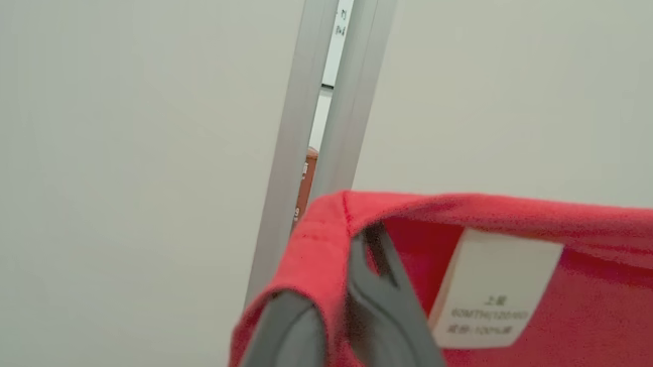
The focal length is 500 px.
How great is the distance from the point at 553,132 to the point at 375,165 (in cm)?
21.5

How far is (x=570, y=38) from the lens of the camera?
525mm

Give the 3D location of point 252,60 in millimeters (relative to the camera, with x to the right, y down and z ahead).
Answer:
(-63, -105, 420)

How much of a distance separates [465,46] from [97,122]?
350 millimetres

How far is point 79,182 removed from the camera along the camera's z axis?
398 mm

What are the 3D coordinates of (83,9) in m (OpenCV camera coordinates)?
(-0.186, -0.133, 0.373)

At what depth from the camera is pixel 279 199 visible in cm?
44.9

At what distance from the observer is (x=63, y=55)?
0.375 m

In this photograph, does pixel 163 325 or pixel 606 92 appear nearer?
pixel 163 325

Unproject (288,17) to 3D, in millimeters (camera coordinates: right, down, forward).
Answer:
(-32, -143, 424)

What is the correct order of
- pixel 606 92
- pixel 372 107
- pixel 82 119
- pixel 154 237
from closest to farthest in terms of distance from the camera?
pixel 82 119 → pixel 154 237 → pixel 372 107 → pixel 606 92

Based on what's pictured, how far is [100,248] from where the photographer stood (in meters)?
0.414

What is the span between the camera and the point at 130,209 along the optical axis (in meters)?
0.413

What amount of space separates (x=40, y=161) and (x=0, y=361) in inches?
7.11

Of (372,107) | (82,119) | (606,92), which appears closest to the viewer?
(82,119)

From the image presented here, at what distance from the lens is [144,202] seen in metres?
0.415

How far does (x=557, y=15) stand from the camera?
51.4cm

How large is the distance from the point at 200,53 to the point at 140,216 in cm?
14.6

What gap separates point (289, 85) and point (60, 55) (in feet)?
0.601

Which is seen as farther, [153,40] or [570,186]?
[570,186]

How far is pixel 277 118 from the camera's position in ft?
1.425

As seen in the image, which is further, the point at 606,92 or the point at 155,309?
the point at 606,92

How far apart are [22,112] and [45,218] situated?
0.283 ft
